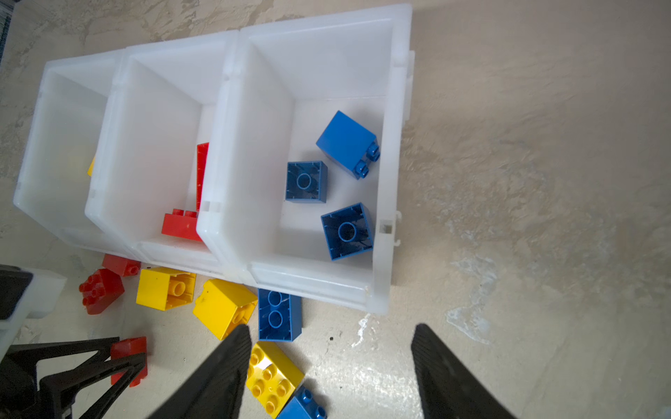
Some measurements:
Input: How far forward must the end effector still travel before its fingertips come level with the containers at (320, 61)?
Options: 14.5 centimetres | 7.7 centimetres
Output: 14.5 centimetres
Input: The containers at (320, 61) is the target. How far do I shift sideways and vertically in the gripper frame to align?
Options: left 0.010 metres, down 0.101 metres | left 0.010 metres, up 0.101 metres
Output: left 0.010 metres, up 0.101 metres
